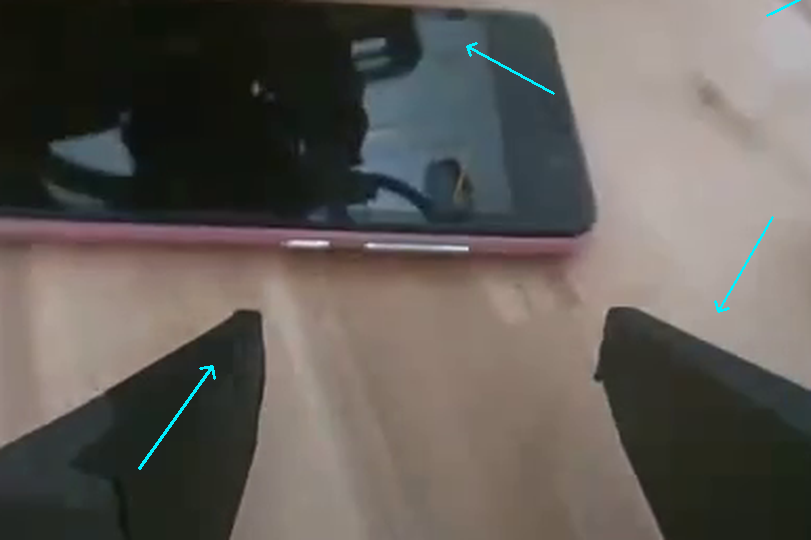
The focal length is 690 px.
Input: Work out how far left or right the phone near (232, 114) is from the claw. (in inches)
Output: 1.6 inches to the left
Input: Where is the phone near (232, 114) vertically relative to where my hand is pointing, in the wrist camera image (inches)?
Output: 1.0 inches up
